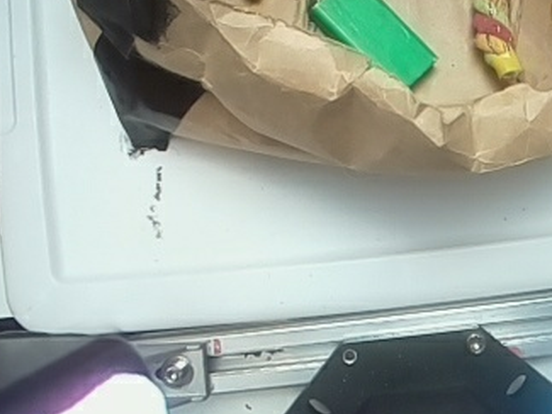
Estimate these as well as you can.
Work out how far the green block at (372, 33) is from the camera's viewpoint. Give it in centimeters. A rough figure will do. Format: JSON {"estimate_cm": 27}
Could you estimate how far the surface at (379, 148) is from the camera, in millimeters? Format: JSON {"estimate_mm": 189}
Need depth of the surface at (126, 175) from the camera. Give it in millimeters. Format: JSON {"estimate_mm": 301}
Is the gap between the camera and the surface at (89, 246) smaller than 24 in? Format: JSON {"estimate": true}
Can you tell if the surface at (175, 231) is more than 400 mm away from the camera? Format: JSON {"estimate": false}
